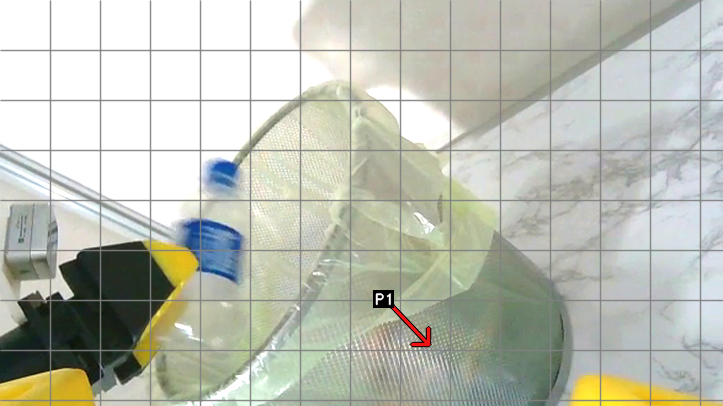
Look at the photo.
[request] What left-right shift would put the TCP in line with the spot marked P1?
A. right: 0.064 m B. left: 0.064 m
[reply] A
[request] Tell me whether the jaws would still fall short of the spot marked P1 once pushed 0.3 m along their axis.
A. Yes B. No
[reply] B
